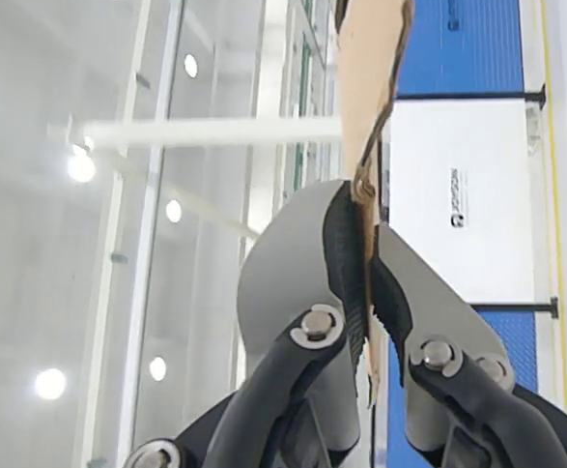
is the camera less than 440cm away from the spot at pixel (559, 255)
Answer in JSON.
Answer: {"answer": true}
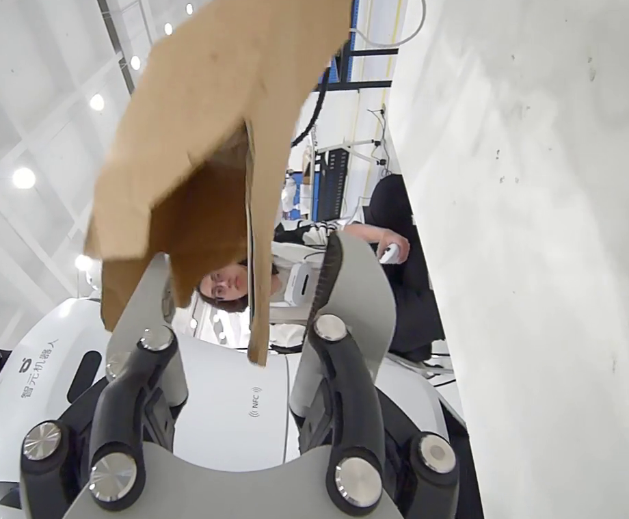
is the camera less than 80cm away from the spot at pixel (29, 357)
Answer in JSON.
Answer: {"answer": true}
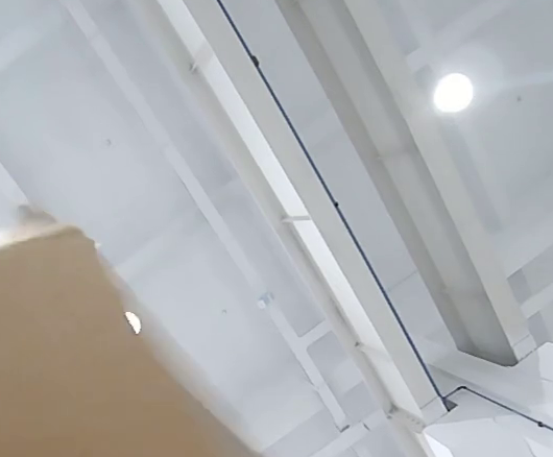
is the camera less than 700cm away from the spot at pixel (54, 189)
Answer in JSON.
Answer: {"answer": true}
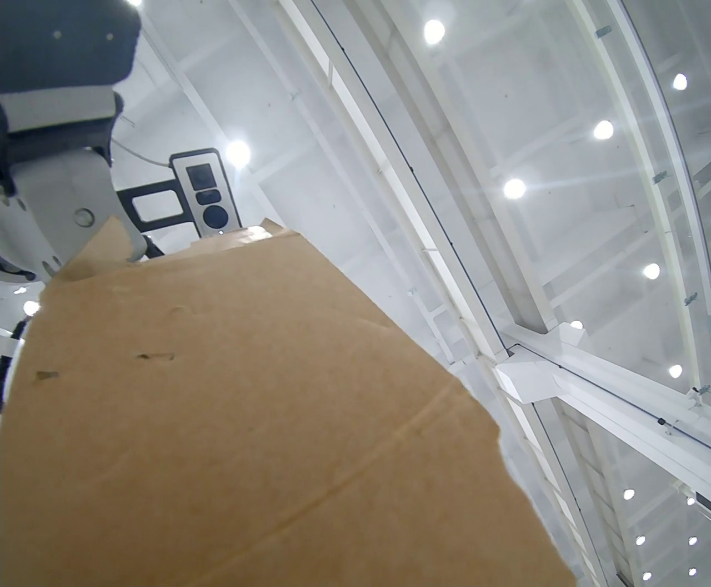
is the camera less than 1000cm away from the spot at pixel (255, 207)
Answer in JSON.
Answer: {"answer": true}
